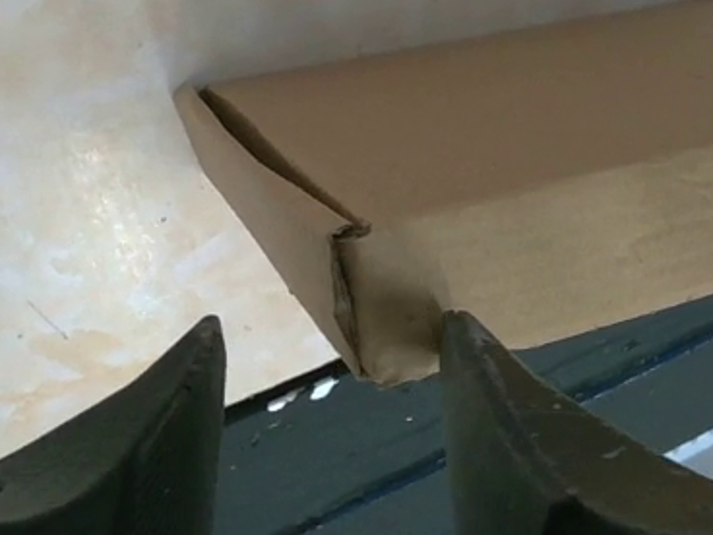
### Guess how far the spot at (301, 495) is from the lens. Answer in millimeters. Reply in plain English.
The spot at (301, 495) lies at roughly 333 millimeters from the camera.

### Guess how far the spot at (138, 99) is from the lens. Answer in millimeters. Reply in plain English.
The spot at (138, 99) lies at roughly 250 millimeters from the camera.

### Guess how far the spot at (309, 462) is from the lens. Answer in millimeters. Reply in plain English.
The spot at (309, 462) lies at roughly 329 millimeters from the camera.

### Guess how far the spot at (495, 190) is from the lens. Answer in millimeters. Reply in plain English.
The spot at (495, 190) lies at roughly 156 millimeters from the camera.

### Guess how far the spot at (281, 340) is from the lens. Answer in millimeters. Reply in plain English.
The spot at (281, 340) lies at roughly 304 millimeters from the camera.

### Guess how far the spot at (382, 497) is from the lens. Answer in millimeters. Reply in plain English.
The spot at (382, 497) lies at roughly 346 millimeters from the camera.

